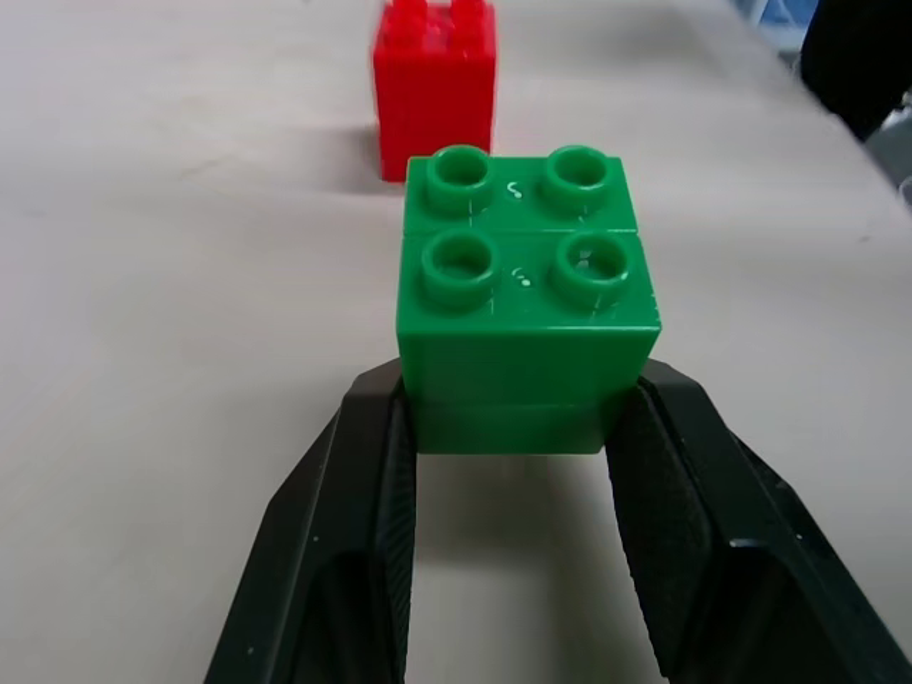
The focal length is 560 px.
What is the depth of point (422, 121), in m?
0.142
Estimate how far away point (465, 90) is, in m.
0.136
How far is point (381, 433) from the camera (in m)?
0.074
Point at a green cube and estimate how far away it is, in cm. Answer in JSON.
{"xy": [527, 319], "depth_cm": 7.2}
